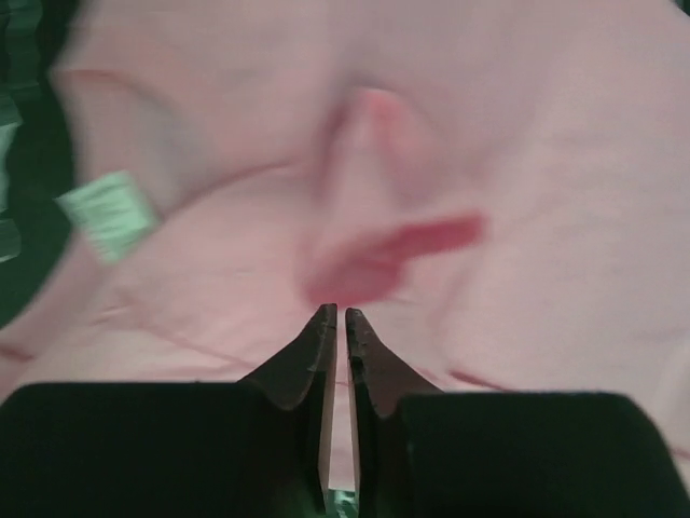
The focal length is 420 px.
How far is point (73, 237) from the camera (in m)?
0.211
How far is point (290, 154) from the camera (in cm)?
21.9
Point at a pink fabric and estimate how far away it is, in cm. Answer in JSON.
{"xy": [460, 169], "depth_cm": 23.7}
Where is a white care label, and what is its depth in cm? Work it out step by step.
Pixel: (115, 216)
Edges: (89, 183), (135, 244)
Span in the image = √((135 − 89)² + (244 − 183)²) = 76 px
True span ≈ 3.6 cm
Distance = focal length × true span / span in the image = 420 × 3.6 / 76 = 19.9 cm
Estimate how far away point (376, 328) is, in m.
0.118
